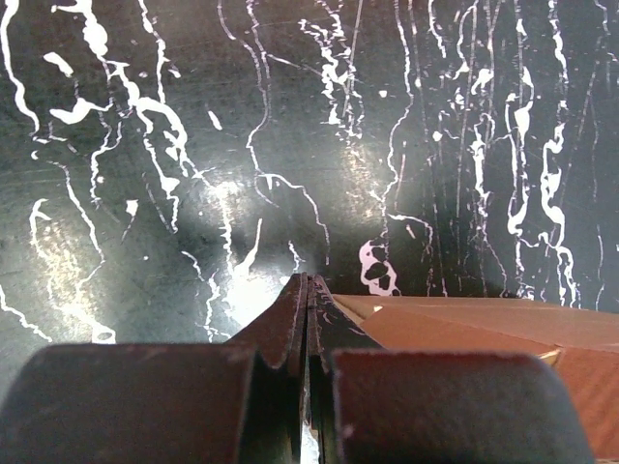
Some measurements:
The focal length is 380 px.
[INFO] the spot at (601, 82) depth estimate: 30 centimeters
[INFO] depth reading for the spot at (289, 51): 20 centimeters
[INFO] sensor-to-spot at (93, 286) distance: 18 centimeters
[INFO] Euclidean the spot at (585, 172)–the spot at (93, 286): 37 centimeters
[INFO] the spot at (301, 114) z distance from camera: 21 centimeters
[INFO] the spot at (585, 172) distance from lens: 31 centimeters
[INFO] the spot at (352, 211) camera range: 23 centimeters
